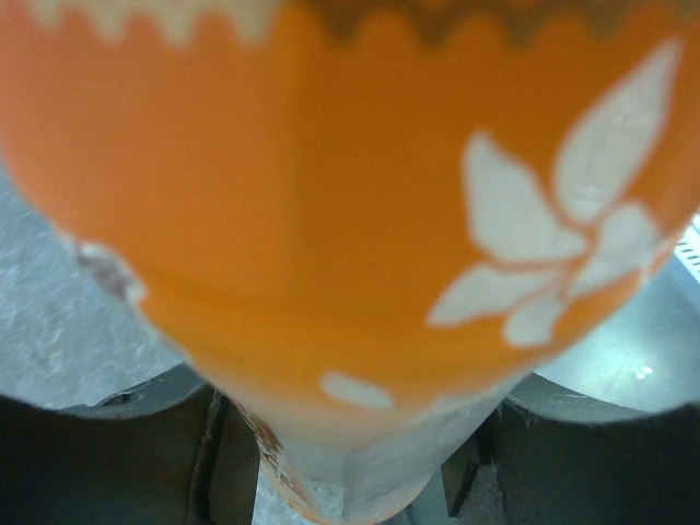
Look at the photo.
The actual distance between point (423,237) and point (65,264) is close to 0.571 meters.
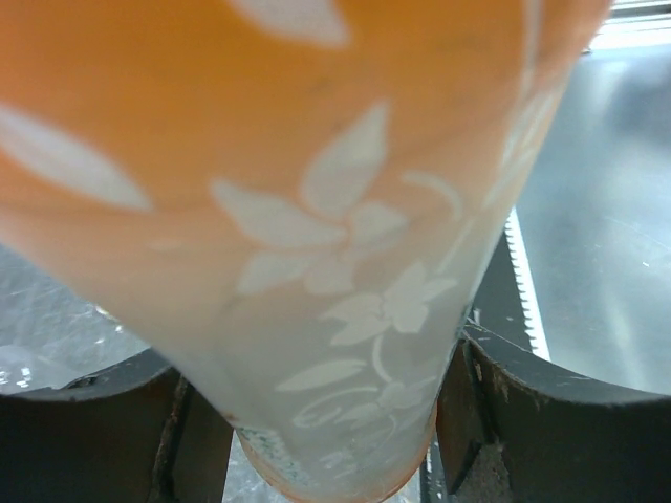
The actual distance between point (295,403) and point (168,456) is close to 0.025 meters.
